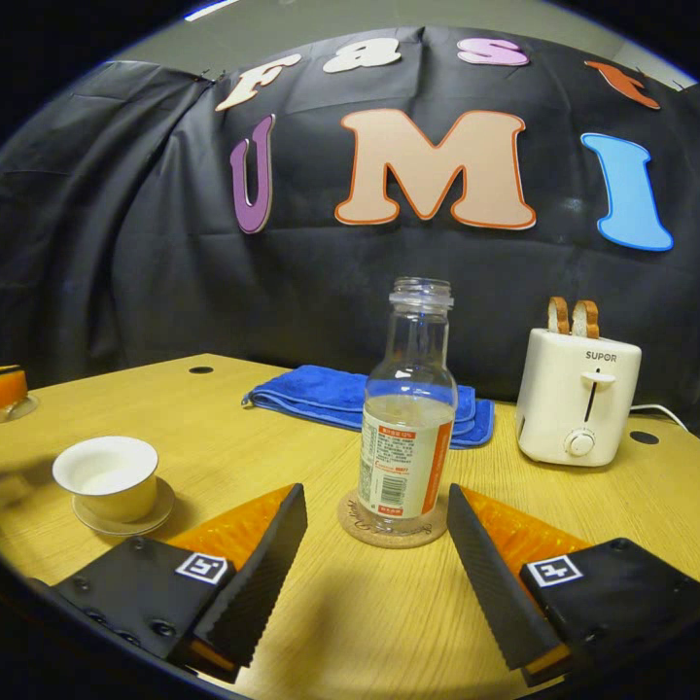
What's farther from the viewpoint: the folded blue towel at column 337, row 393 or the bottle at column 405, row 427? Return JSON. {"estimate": "folded blue towel"}
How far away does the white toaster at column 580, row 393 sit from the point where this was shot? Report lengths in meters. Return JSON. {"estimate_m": 0.276}
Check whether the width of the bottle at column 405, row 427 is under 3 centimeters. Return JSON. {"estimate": false}
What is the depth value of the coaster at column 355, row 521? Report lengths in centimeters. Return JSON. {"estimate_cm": 20.3}
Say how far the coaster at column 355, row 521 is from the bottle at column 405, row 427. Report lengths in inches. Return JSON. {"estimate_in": 4.2}
